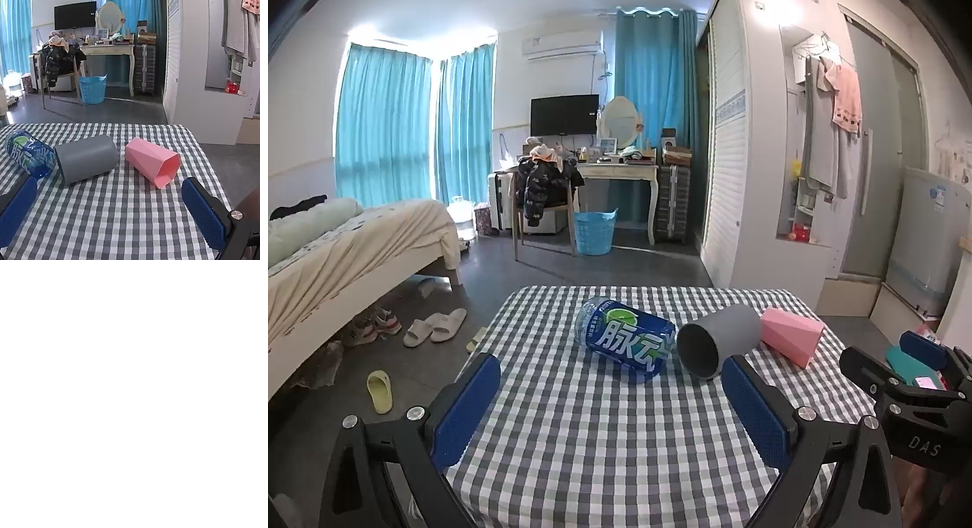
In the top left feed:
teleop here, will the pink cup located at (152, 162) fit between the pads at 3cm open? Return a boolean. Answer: false
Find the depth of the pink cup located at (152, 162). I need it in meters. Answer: about 0.274m
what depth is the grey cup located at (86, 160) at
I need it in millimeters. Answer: about 283mm
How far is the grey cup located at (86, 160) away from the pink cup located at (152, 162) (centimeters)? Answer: about 10.9cm
